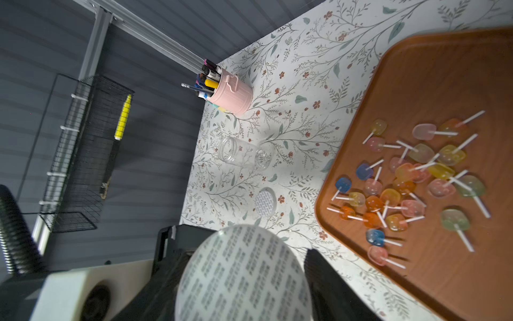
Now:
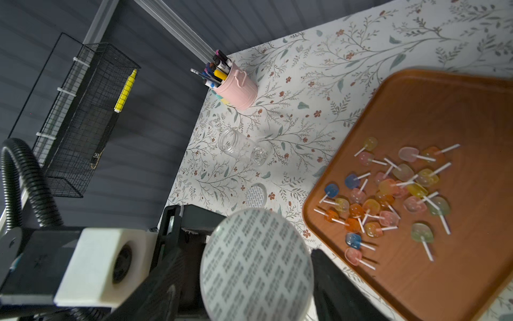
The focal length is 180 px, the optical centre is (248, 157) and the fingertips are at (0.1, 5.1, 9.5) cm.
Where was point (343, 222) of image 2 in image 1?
[361, 218]
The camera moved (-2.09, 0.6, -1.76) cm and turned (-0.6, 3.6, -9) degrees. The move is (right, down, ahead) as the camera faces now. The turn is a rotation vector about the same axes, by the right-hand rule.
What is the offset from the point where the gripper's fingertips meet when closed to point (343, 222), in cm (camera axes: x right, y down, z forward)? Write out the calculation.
Same point in image 1: (361, 218)
Lens distortion: small
With the camera's turn undone = (361, 218) rotated by (0.6, -3.6, 9) degrees = (335, 229)
Disparity in x = 335 − 343 = -8 px, too small to triangulate
Depth by eye ≈ 29.9 cm
Right of the camera ≈ 15.9 cm
Down from the camera ≈ 10.1 cm
From the fingertips = (right, down, depth) − fingertips = (15.9, 10.1, 29.9) − (0.1, 5.1, 9.5) = (15.8, 5.0, 20.4) cm
If I closed now, would that point be between the fingertips? no
